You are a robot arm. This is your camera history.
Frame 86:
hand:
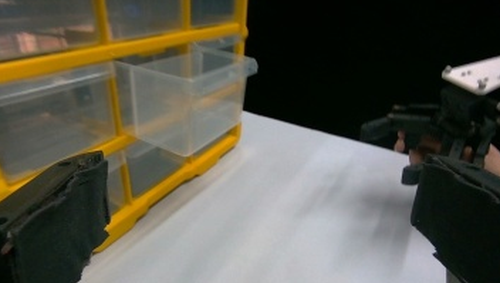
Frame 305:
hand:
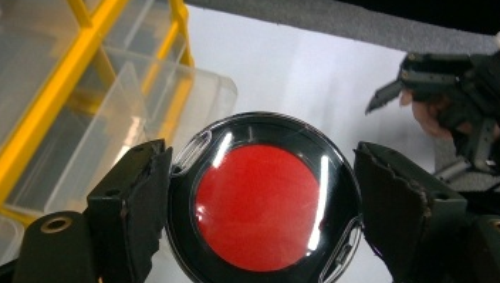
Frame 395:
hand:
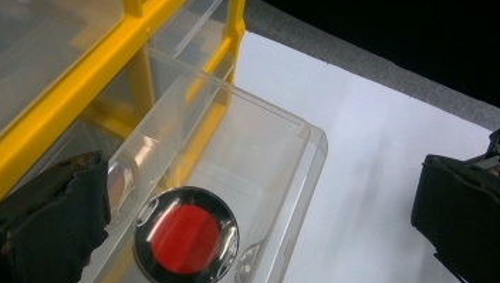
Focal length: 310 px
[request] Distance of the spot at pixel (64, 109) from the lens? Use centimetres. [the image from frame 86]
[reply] ~26.5 cm.
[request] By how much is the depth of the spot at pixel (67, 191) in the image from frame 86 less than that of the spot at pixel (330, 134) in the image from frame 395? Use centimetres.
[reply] 32.8 cm.
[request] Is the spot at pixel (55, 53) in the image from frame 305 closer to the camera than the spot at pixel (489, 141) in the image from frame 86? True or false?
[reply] True.
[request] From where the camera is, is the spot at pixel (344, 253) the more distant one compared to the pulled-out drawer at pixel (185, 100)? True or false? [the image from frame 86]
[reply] True.
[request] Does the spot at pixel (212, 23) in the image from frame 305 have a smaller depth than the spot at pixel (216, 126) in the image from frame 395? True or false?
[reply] False.
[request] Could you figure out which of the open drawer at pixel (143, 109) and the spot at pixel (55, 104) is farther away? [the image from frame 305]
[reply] The open drawer at pixel (143, 109).
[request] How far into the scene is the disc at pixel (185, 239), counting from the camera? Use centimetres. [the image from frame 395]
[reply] ~17.1 cm.
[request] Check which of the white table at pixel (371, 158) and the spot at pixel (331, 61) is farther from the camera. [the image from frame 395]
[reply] The spot at pixel (331, 61).
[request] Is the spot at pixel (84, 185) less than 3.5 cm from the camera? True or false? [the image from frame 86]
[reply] False.
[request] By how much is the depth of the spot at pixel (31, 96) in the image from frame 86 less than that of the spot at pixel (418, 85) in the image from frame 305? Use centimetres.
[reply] 8.8 cm.
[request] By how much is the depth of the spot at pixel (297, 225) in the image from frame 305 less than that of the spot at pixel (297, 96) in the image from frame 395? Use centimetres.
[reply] 33.9 cm.
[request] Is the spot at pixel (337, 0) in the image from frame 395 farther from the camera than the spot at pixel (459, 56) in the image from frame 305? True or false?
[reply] True.
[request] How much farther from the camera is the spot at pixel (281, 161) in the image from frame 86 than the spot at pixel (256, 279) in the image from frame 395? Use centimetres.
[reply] 44.0 cm.
